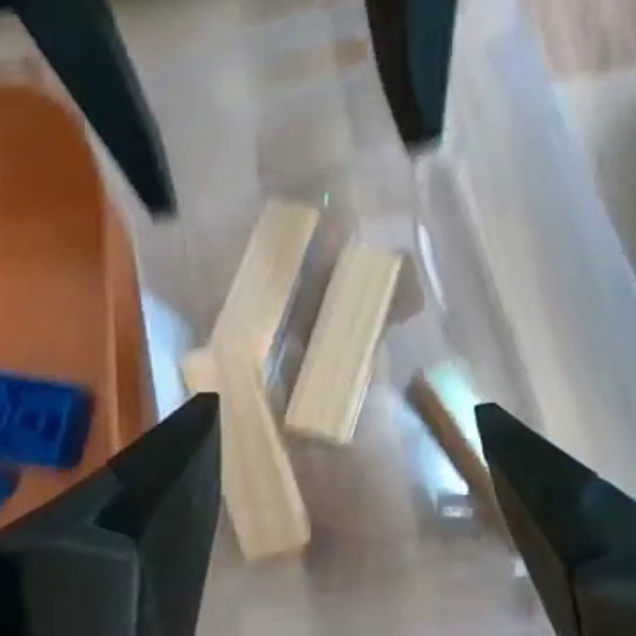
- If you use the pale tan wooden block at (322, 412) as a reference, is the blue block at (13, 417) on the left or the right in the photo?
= left
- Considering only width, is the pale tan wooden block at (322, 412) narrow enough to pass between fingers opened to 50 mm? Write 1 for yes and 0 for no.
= 1
